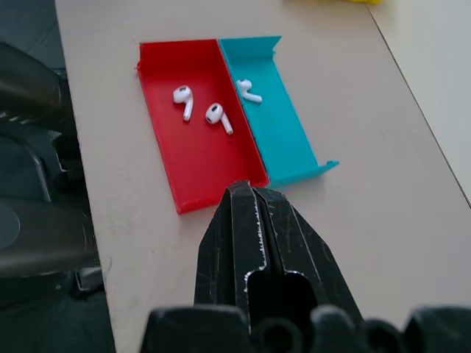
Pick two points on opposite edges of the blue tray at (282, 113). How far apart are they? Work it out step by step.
Real span ≈ 15.2 cm
Edge pixels: (255, 37), (306, 178)
Span in the image = sqrt((306 - 255)^2 + (178 - 37)^2) = 150 px
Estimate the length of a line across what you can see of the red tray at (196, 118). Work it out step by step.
Real span ≈ 8.0 cm
Edge pixels: (155, 130), (240, 106)
Span in the image = sqrt((240 - 155)^2 + (130 - 106)^2) = 88 px
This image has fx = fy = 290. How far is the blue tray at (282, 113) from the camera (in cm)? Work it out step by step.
Depth = focal length * real span / span in the image = 290 * 15.2 / 150 = 29.4 cm
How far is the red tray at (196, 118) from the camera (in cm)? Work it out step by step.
Depth = focal length * real span / span in the image = 290 * 8.0 / 88 = 26.4 cm
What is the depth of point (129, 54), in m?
0.28
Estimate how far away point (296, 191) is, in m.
0.28
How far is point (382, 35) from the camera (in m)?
0.40
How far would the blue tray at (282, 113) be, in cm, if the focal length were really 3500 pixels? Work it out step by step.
Depth = focal length * real span / span in the image = 3500 * 15.2 / 150 = 354.7 cm
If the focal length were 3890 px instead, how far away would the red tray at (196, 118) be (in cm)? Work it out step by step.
Depth = focal length * real span / span in the image = 3890 * 8.0 / 88 = 353.6 cm
